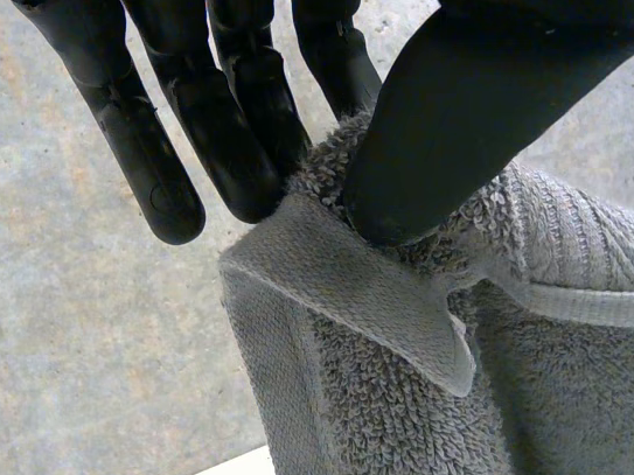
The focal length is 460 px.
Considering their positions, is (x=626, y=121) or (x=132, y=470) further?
(x=626, y=121)

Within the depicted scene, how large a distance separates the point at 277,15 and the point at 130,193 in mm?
334

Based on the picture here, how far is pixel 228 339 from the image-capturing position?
0.661 m

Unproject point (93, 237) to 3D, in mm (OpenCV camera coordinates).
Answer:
(-294, 0, 597)

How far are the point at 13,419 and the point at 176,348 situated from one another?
0.707 feet

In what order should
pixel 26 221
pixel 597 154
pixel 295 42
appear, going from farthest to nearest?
pixel 597 154, pixel 295 42, pixel 26 221

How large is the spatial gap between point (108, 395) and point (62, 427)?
0.067 metres

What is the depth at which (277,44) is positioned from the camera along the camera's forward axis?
669 mm

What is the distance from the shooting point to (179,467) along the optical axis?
644 mm

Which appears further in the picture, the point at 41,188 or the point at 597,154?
the point at 597,154

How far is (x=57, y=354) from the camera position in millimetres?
589

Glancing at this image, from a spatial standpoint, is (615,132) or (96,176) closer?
(96,176)

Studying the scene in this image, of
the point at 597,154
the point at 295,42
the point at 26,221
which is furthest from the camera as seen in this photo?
the point at 597,154

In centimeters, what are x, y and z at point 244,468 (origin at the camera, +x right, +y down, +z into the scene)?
(-10.0, 31.9, 63.3)

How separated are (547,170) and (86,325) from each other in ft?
2.596

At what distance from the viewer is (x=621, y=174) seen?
2.900ft

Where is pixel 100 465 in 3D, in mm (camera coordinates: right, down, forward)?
(-290, 306, 612)

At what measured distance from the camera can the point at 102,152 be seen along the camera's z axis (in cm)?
59.4

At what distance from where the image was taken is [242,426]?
67.1cm

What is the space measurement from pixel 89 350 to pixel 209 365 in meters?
0.161

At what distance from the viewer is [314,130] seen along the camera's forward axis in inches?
27.20

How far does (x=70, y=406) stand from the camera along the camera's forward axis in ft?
1.959

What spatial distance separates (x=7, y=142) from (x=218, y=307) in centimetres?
34.3
